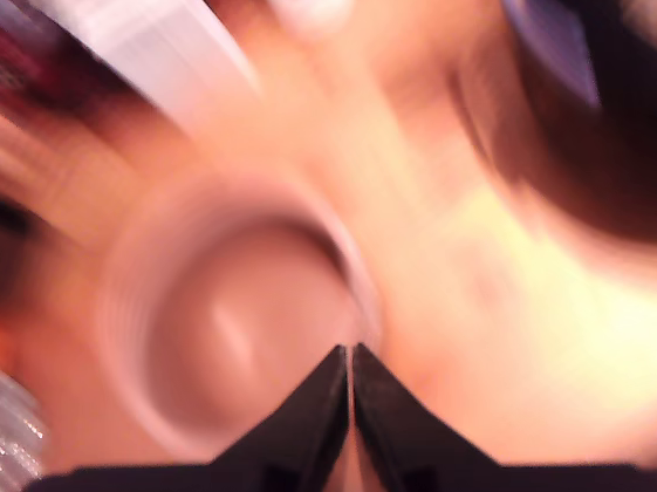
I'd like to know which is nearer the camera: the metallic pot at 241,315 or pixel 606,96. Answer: Pixel 606,96.
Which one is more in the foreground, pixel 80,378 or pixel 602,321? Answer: Pixel 602,321.
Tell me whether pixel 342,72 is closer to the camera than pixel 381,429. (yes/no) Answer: No.
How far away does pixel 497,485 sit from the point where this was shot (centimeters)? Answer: Approx. 5.5 centimetres.
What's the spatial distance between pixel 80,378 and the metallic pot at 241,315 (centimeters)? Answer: Approx. 15.6 centimetres.
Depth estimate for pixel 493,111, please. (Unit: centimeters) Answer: Approx. 38.0 centimetres.
